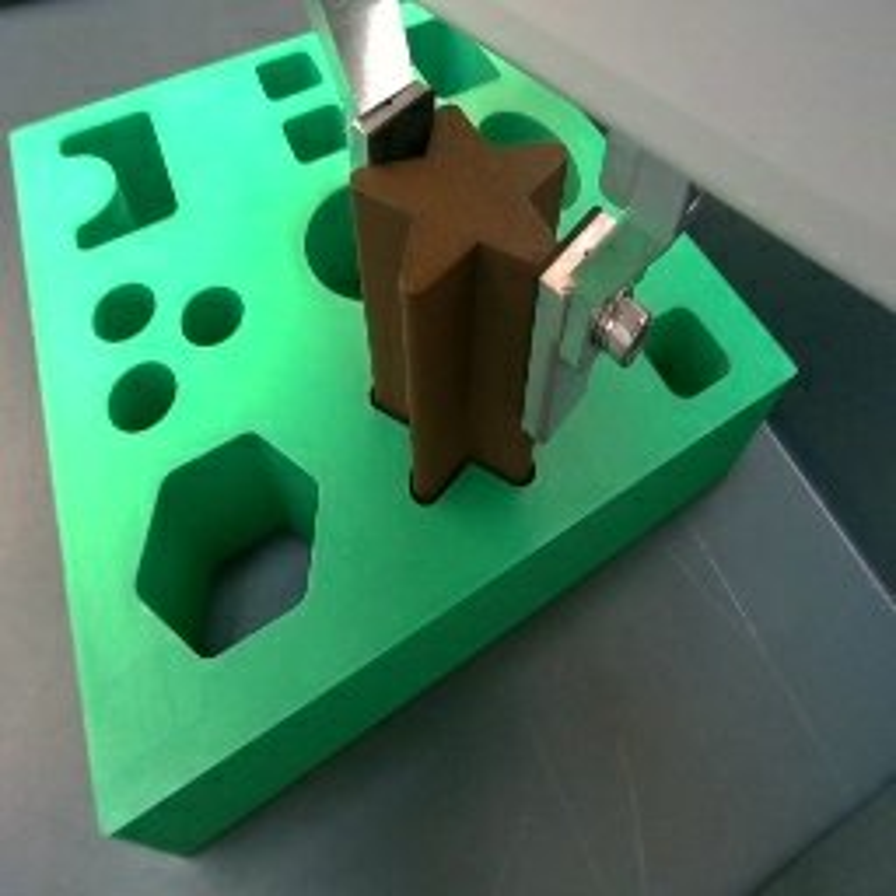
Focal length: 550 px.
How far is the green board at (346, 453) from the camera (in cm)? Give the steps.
True span ≈ 22.8 cm
Edges: (98, 104), (481, 644)
Apparent span = √((481 - 98)² + (644 - 104)²) = 662 px
Distance = focal length × true span / apparent span = 550 × 22.8 / 662 = 18.9 cm
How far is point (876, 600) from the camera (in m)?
0.20
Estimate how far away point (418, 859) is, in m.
0.16
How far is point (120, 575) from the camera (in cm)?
14.4
